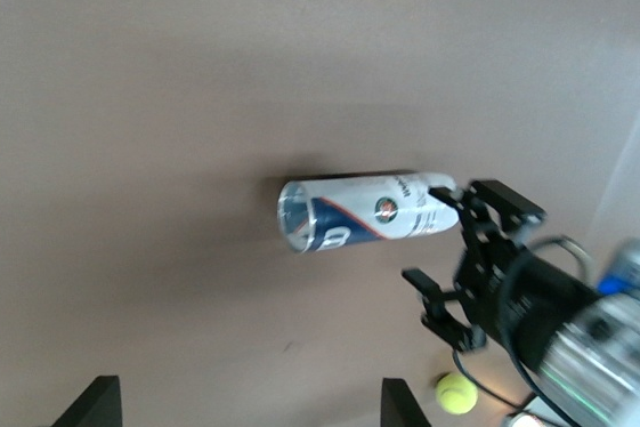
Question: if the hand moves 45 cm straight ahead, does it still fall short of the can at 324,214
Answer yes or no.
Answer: No

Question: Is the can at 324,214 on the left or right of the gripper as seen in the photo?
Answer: right

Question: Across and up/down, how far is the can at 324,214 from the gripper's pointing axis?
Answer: 5.5 cm right, then 5.9 cm up

